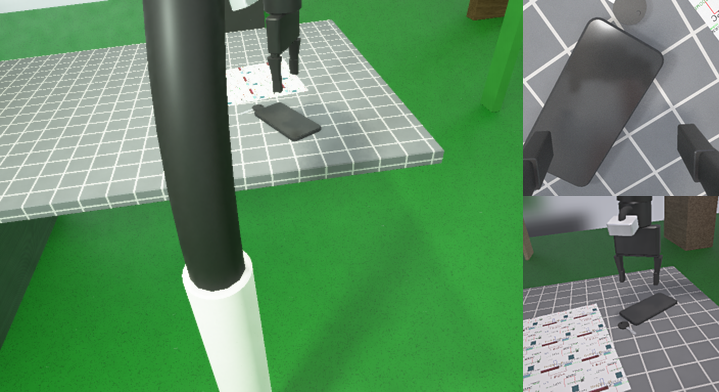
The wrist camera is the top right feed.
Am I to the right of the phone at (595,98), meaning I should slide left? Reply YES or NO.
YES

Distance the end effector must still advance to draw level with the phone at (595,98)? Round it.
7 centimeters in the pointing direction.

